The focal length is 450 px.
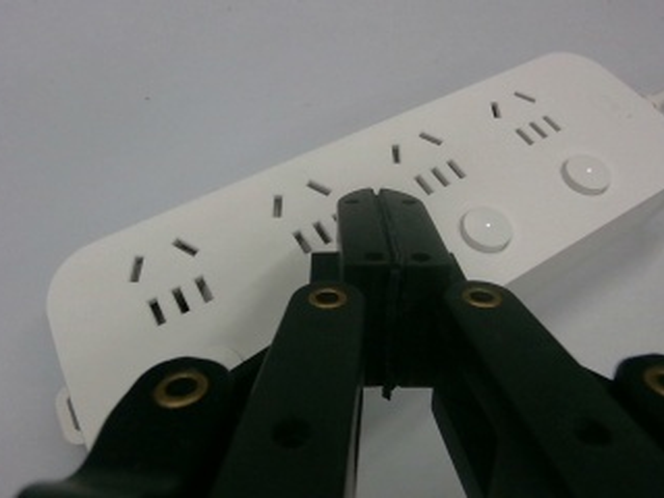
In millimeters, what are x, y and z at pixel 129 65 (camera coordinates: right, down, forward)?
(-93, -84, 207)

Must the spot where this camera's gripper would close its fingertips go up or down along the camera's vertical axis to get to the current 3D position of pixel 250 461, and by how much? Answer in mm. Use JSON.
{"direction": "down", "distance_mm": 17}

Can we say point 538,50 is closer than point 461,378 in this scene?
No

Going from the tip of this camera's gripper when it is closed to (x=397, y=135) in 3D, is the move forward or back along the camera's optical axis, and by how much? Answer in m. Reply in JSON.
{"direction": "forward", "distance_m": 0.034}

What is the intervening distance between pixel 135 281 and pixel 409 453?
8.9cm

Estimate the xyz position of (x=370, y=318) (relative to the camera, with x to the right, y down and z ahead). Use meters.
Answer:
(0.007, 0.013, 0.084)

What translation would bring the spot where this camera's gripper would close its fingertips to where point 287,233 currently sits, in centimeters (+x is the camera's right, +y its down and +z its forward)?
(-2.6, -1.1, 1.5)

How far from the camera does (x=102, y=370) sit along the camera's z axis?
10.6 centimetres

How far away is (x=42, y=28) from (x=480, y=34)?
0.216m

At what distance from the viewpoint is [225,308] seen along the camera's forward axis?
115mm

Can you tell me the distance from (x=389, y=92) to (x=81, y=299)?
151 mm

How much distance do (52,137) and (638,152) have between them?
21.9cm

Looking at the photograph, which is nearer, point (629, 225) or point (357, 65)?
point (629, 225)

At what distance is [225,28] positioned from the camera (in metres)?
0.223

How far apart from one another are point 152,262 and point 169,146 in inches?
3.10

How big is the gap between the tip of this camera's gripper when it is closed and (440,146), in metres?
0.056

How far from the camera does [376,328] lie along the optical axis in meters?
0.085

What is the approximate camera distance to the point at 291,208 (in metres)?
0.131

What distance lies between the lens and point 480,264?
0.124m

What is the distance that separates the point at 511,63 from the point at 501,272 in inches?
5.53

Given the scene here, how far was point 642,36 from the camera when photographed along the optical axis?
0.229 metres

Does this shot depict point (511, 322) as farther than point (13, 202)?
No

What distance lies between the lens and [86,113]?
19.1cm

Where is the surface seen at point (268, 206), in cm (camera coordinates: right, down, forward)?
(-1.8, -1.2, 13.1)

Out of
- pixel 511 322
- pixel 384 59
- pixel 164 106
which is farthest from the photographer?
pixel 384 59

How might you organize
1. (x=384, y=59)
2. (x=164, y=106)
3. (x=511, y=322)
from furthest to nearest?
(x=384, y=59) → (x=164, y=106) → (x=511, y=322)

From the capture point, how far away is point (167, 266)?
121mm
